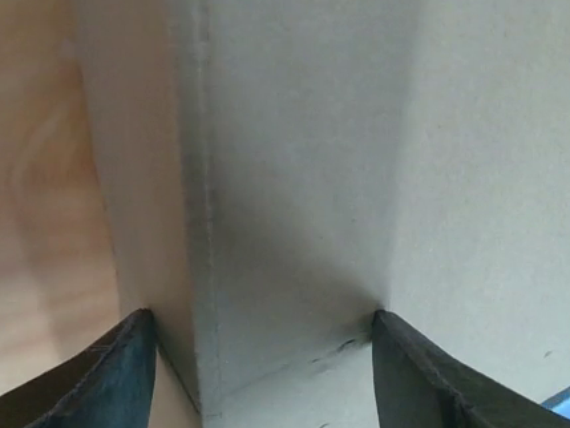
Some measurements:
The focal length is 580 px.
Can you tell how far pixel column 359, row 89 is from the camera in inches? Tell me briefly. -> 4.2 inches.
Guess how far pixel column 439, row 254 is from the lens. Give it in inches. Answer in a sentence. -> Its depth is about 5.7 inches.
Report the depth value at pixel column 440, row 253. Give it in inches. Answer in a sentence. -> The depth is 5.7 inches.
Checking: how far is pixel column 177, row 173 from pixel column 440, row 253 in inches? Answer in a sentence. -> They're about 3.0 inches apart.
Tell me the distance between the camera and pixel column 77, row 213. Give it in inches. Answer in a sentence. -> I'd say 5.9 inches.
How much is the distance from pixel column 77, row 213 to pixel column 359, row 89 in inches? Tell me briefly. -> Close to 3.3 inches.
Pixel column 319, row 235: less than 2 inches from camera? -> No.
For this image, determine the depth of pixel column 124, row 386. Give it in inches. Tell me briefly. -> Roughly 4.1 inches from the viewpoint.
